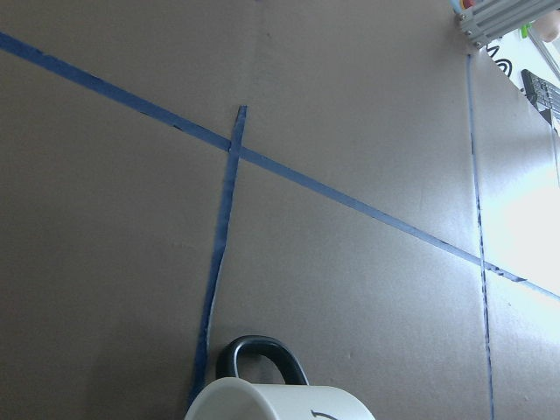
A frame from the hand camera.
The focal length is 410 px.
If you measured from the camera, would the spot at pixel (190,35) or the spot at pixel (438,125) be closer? spot at pixel (190,35)
What is the depth value of the spot at pixel (512,389), in cm? 51.6
Of the two, the spot at pixel (404,32) and the spot at pixel (48,252), which is closest to the camera? spot at pixel (48,252)
